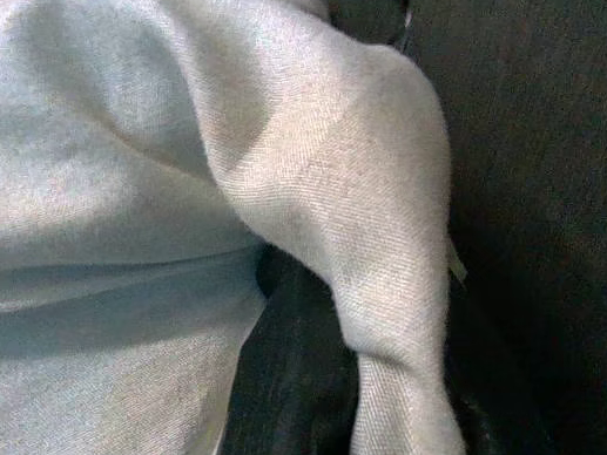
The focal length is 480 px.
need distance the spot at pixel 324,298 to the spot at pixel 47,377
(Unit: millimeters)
57 millimeters.
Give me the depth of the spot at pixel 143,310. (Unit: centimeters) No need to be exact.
9 centimeters.
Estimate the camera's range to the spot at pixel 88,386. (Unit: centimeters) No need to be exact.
9 centimeters.
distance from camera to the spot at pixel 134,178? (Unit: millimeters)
67 millimeters.
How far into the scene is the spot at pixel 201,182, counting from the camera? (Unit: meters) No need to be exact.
0.07 meters.
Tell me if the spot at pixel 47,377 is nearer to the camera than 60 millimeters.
Nope.
